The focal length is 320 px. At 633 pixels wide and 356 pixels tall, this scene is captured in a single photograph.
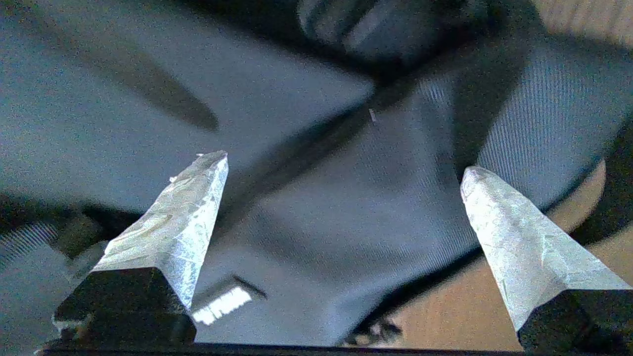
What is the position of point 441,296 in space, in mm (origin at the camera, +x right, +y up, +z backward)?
(112, -103, -286)

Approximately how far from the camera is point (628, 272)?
0.263m

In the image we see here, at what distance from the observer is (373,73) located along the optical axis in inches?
5.66

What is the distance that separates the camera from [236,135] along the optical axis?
6.24 inches

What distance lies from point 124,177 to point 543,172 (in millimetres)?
206

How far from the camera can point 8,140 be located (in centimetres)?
15.3

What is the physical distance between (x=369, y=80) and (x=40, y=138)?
0.528ft

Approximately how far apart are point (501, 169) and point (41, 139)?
0.706 ft

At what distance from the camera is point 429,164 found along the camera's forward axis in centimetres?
14.9

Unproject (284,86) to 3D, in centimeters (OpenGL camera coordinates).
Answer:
(-1.5, 4.4, -14.7)

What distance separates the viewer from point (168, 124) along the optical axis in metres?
0.156

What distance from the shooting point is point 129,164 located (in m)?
0.169

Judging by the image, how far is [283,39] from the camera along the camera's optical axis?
5.91 inches

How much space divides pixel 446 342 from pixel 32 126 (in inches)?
14.76

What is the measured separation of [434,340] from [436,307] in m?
0.057

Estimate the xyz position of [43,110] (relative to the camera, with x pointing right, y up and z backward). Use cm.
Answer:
(-12.7, 3.3, -14.7)

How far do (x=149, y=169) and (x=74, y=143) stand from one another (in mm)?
36

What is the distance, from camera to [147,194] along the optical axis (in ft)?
0.583
